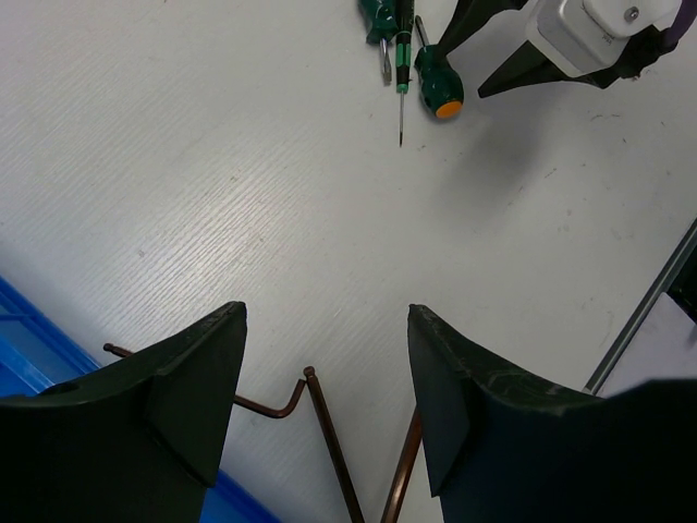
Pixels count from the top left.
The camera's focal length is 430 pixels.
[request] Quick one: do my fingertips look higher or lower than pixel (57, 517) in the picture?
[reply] higher
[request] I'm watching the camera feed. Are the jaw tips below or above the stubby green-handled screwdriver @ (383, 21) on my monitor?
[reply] below
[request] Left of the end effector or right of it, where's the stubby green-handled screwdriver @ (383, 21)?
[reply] right
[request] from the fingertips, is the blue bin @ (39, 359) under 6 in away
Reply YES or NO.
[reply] NO
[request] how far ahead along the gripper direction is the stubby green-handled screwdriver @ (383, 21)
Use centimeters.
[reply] 30.0 cm
